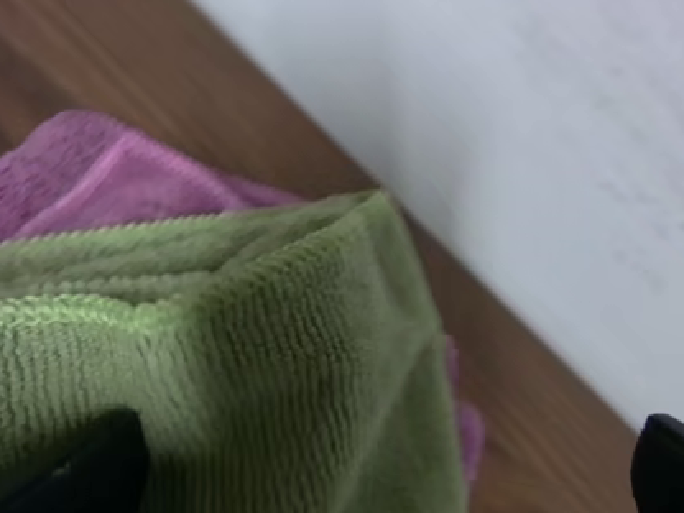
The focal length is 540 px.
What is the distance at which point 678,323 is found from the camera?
0.279 meters

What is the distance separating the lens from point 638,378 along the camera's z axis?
320 mm

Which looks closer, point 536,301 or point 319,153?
point 319,153

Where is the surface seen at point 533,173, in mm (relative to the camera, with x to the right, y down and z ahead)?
(97, -42, 263)

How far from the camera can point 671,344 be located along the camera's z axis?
29.1 centimetres

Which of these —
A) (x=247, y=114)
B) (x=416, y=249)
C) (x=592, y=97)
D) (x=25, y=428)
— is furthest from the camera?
(x=416, y=249)

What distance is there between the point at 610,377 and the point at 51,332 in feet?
1.079

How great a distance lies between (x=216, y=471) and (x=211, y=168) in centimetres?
15.9

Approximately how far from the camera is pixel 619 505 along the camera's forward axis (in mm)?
283

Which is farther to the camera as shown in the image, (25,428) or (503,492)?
(503,492)

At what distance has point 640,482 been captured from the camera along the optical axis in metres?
0.090

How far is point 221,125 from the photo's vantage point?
0.238 meters

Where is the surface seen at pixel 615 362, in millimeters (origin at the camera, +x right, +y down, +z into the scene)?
(171, 66, 320)

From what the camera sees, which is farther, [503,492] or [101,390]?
[503,492]

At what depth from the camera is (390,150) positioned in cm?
28.0

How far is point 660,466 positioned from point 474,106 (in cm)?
20.2

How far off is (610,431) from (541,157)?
16.7 cm

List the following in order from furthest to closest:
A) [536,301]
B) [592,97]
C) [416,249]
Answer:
1. [536,301]
2. [416,249]
3. [592,97]

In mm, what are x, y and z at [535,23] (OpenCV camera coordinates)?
(81, -97, 215)

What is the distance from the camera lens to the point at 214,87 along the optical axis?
0.242m

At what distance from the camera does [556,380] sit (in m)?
0.290

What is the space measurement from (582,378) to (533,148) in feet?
0.462

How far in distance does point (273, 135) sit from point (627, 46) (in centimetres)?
15.5
